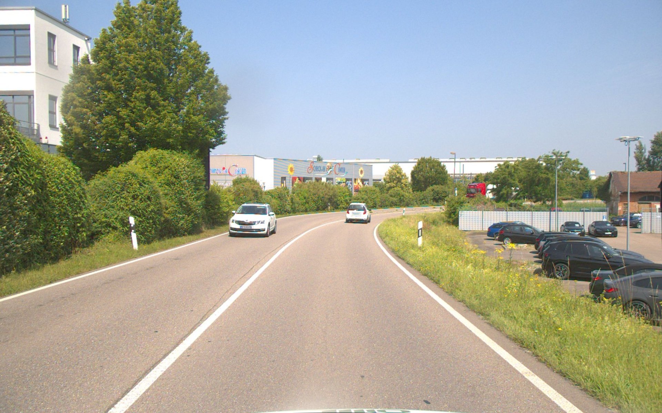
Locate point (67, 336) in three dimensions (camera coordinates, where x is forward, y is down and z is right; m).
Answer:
(6.43, 1.47, -3.10)

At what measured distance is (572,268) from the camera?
2544cm

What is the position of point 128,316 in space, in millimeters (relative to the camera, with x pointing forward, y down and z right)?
(7616, 1481, -2843)

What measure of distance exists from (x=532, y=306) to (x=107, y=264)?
398 inches

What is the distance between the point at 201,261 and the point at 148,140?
10.4m

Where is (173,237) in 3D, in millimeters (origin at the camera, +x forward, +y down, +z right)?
(22378, 1339, -6557)

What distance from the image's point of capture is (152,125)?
22.9m

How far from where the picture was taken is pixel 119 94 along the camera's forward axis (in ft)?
77.4

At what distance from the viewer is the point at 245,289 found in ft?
33.3

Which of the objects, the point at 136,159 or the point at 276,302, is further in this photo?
the point at 136,159

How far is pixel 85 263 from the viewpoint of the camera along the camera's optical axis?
43.8 ft

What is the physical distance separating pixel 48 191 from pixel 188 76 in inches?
507

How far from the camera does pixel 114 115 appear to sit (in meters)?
23.7

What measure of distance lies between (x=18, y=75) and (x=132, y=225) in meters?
26.8

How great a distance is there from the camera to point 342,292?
32.6 feet

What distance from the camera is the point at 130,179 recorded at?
1896 centimetres

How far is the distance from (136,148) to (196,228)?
468 cm

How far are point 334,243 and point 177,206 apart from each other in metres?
6.48

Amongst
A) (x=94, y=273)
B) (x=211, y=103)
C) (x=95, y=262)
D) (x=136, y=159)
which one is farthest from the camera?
(x=211, y=103)

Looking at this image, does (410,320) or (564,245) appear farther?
(564,245)

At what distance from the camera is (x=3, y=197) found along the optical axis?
10.2m

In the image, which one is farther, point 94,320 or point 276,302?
point 276,302

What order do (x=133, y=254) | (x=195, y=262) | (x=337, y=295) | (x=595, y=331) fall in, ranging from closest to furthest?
(x=595, y=331) → (x=337, y=295) → (x=195, y=262) → (x=133, y=254)
